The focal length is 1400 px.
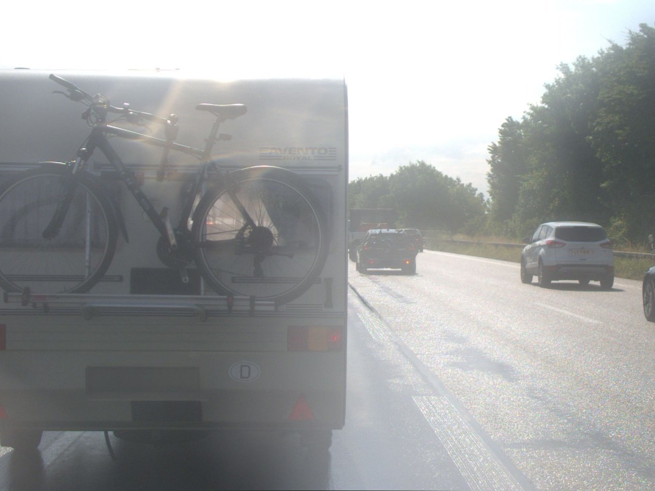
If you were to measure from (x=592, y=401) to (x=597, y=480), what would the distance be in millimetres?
3597

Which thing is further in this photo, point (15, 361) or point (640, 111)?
point (640, 111)

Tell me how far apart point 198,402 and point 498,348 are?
1024cm

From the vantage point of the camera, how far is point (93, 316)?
7230 millimetres

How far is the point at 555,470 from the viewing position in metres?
8.80

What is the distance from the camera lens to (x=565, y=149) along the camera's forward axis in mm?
67362

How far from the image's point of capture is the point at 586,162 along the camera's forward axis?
2694 inches

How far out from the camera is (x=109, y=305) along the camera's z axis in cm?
691

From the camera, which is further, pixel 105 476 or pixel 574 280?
pixel 574 280

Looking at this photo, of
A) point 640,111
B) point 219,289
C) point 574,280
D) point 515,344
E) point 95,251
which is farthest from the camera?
point 640,111

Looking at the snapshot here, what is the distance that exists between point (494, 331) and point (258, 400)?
517 inches

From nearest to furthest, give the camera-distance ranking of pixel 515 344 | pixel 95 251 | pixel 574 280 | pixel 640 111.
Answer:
pixel 95 251, pixel 515 344, pixel 574 280, pixel 640 111

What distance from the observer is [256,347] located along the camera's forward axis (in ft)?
24.1

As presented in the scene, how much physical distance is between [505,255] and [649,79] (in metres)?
21.2

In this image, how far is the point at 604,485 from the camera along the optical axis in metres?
8.16

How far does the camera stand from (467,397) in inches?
480

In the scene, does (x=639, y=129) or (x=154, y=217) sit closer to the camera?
(x=154, y=217)

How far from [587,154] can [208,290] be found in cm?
6206

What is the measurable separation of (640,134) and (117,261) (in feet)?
157

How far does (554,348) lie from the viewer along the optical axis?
17438 millimetres

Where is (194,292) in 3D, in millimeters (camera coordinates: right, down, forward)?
(-678, 237, 7152)

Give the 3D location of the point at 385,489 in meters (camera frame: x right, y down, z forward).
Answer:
(0.31, 1.27, 7.35)

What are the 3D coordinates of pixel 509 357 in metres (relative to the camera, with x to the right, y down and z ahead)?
(2.10, 1.29, 16.21)
